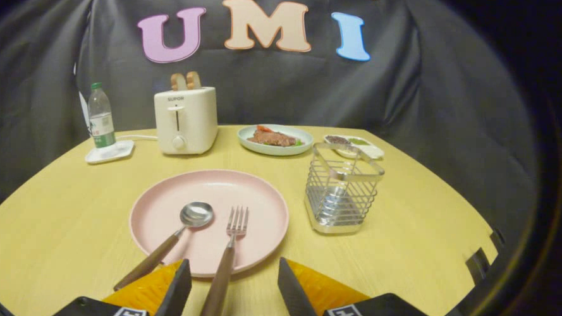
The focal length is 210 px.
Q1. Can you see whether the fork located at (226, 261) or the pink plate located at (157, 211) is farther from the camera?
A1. the pink plate

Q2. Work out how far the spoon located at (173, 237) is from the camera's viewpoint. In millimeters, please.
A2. 179 millimeters

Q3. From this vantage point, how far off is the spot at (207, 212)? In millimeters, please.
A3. 260 millimeters

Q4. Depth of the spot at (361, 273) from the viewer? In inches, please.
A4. 7.5 inches

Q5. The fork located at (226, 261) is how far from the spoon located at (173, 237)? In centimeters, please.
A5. 7.0 centimeters

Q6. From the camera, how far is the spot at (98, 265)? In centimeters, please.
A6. 13.7 centimeters

